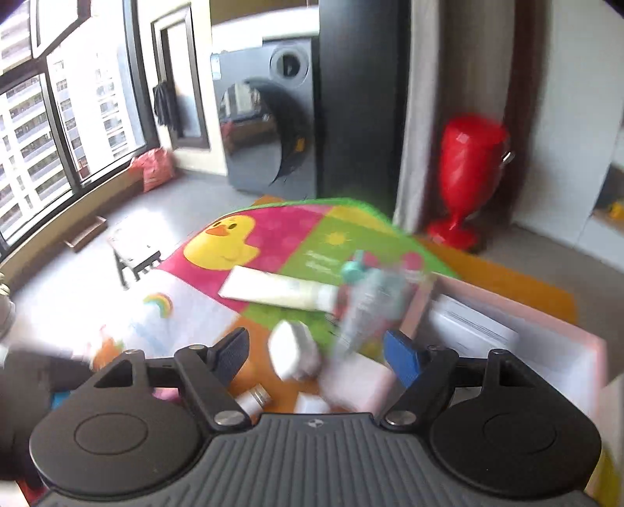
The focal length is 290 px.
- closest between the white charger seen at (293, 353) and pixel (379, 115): the white charger seen at (293, 353)
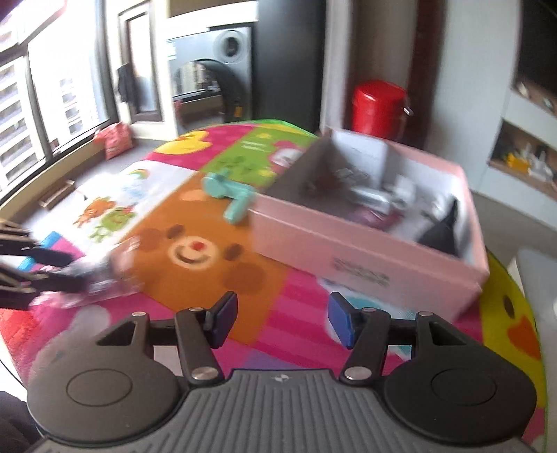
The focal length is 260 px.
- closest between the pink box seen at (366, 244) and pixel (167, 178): the pink box seen at (366, 244)
